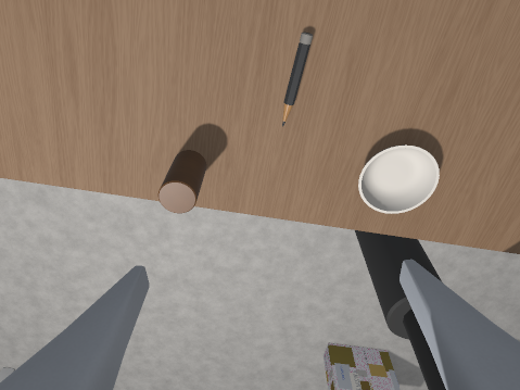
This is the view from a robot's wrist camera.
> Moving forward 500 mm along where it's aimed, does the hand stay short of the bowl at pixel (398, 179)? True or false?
False.
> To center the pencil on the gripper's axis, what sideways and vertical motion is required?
28 mm right, 13 mm up.
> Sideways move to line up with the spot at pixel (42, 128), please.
234 mm left.
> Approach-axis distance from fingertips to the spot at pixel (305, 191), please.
Approx. 245 mm.
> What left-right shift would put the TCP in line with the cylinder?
76 mm left.
